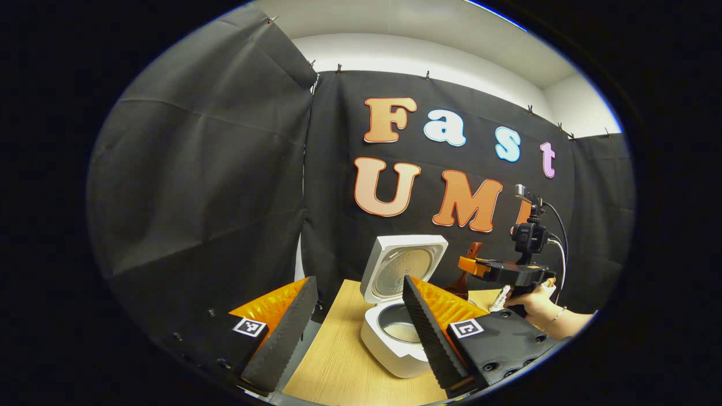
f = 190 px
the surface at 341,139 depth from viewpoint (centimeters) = 95
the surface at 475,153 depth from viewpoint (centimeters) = 81
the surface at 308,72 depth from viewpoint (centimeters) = 79
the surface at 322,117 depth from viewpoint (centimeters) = 92
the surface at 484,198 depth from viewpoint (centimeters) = 81
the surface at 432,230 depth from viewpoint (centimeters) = 87
